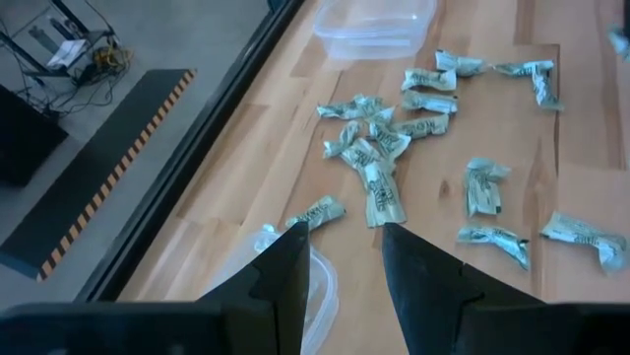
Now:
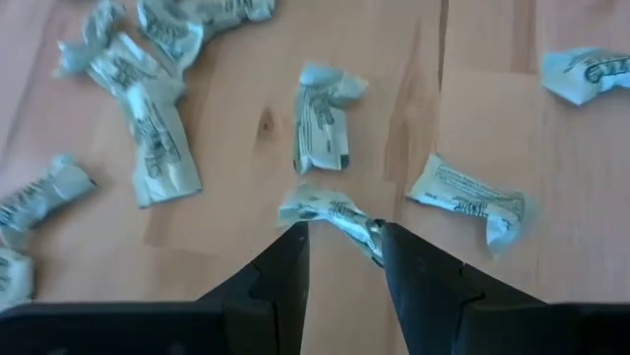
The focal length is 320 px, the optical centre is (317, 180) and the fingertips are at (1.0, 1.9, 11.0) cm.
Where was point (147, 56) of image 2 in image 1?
[374, 150]
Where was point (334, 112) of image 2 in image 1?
[490, 183]
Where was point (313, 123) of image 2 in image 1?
[477, 188]
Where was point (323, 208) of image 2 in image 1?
[489, 231]
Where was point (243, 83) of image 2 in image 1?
[429, 166]
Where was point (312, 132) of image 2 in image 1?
[477, 192]
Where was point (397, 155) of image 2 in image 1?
[531, 210]
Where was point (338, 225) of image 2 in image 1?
[497, 243]
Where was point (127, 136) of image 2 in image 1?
[362, 190]
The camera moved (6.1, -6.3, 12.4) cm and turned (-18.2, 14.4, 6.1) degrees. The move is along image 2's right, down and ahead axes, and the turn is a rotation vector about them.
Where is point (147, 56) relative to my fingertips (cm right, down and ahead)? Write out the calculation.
In image 1: (374, 150)
Lens distortion: small
With the camera's turn undone = (374, 150) rotated by (18.2, -14.4, -6.1) degrees = (284, 39)
Shift in x = 284 - 147 = 137 px
Pixels from centre = 284 - 317 = -33 px
Depth = (focal length × move right - pixels from centre × move ahead) / shift = (320 × 6.1 - (-33) × 12.4) / 137 = (1952 - (-409.2)) / 137 = 2361.2 / 137 = 17.2 cm
Right of the camera ≈ -9.3 cm
Down from the camera ≈ -6.7 cm
From the fingertips = (right, down, depth) - fingertips = (-9.3, -6.7, 17.2) - (1.0, 1.9, 11.0) = (-10.3, -8.6, 6.2) cm
Would the fingertips close on that exact spot? no
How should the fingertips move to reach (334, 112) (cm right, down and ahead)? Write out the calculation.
In image 1: (490, 183)
Lens distortion: small
With the camera's turn undone = (490, 183) rotated by (18.2, -14.4, -6.1) degrees = (397, 69)
Shift in x = 397 - 334 = 63 px
Pixels from centre = 397 - 317 = 80 px
Depth = (focal length × move right - pixels from centre × move ahead) / shift = (320 × 6.1 - 80 × 12.4) / 63 = (1952 - 992) / 63 = 960 / 63 = 15.2 cm
Right of the camera = (x - centre x) × depth / focal length = (334 - 317) × 15.2 / 320 = 0.8 cm
Down from the camera = (y - centre y) × depth / focal length = (112 - 180) × 15.2 / 320 = -3.2 cm
From the fingertips = (right, down, depth) - fingertips = (0.8, -3.2, 15.2) - (1.0, 1.9, 11.0) = (-0.2, -5.1, 4.2) cm
Would the fingertips close on that exact spot? no
